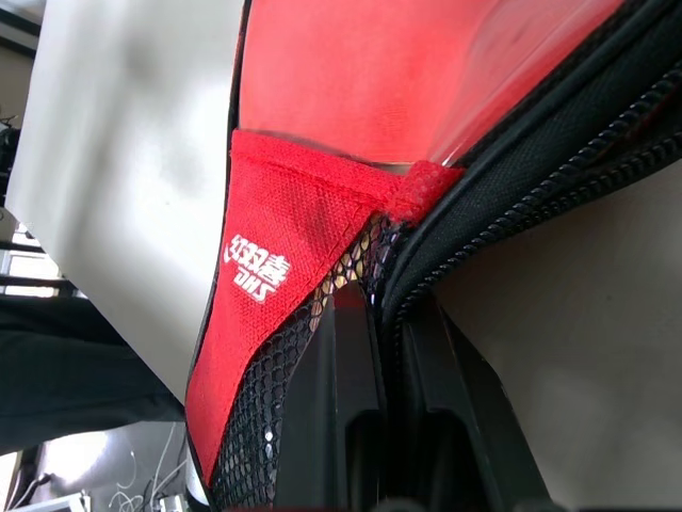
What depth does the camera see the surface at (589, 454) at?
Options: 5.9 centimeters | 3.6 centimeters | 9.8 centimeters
9.8 centimeters
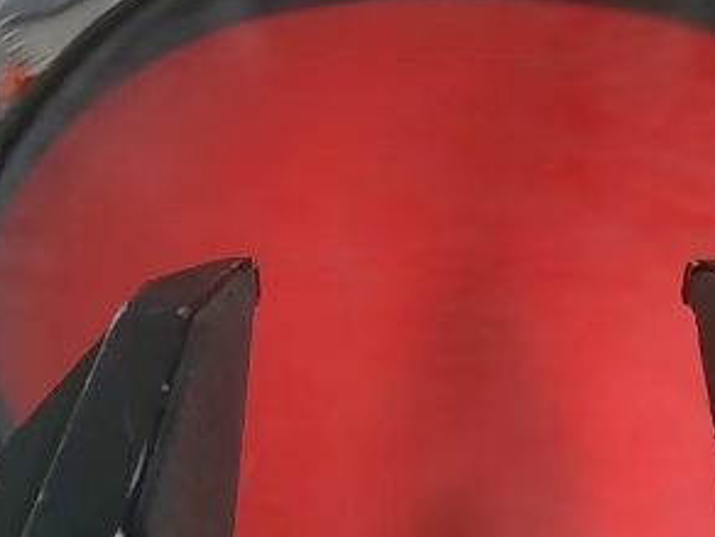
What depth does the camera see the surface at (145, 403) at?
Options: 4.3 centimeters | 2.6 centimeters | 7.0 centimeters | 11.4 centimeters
7.0 centimeters
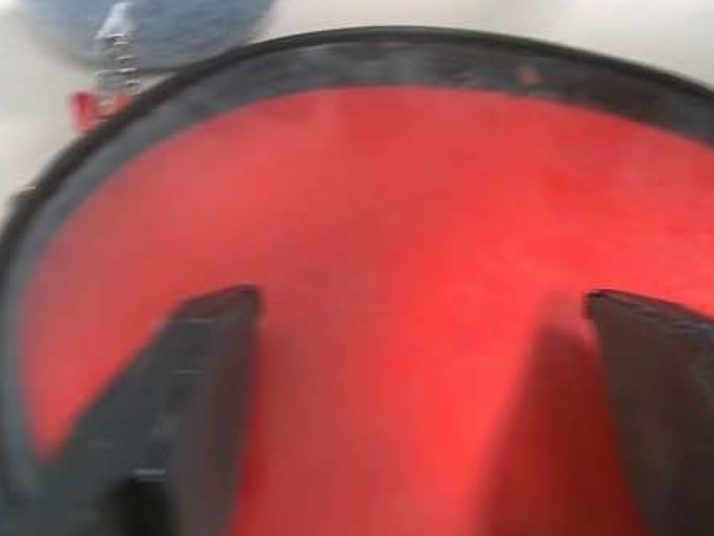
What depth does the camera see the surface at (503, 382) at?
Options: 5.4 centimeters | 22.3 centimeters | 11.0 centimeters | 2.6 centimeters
11.0 centimeters
